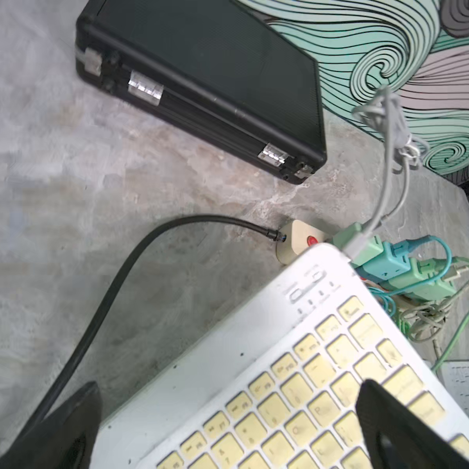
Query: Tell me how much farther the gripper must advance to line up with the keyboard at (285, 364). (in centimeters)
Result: 3.9cm
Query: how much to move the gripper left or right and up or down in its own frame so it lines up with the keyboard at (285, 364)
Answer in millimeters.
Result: Right 31mm, then down 36mm
